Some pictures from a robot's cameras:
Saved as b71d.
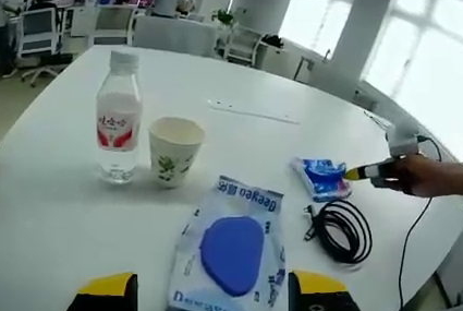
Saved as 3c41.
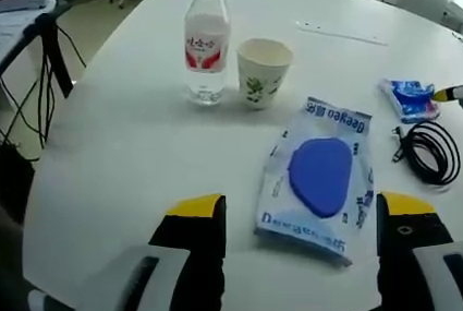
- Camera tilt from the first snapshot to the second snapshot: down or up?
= down
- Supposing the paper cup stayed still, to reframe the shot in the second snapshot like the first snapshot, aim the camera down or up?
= up
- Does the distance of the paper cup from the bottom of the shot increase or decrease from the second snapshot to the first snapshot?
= decrease
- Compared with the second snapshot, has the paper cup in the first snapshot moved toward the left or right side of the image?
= left
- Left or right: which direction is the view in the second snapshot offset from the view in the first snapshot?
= left
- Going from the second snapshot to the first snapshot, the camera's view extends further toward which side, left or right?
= right
